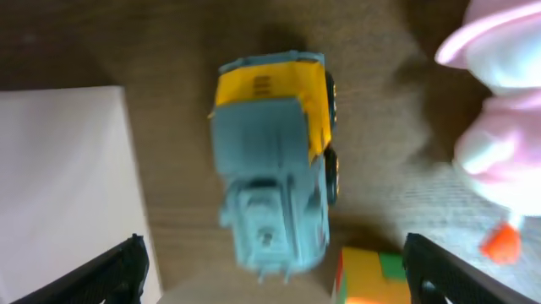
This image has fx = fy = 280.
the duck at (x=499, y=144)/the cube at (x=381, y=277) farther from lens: The cube.
